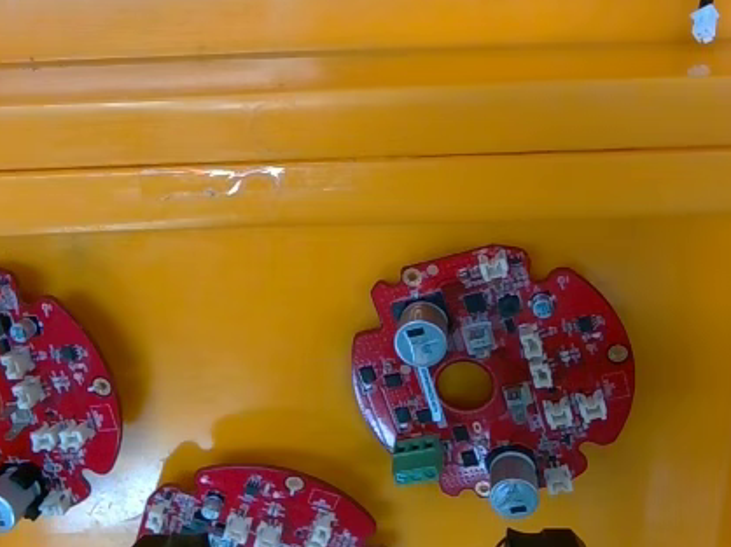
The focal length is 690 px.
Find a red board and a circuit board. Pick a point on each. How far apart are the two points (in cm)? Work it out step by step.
Red board: at (292, 509), depth ≈ 23.7 cm
Circuit board: at (555, 364), depth ≈ 21.9 cm
Offset in the image plane ≈ 10.1 cm
Depth offset = 23.7 - 21.9 = 1.8 cm
Straight-line distance = sqrt(offset in the image plane^2 + depth offset^2) = sqrt(10.1^2 + 1.8^2) = 10.3 cm
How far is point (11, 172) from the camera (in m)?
0.152
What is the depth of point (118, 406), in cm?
22.4
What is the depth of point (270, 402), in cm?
24.0
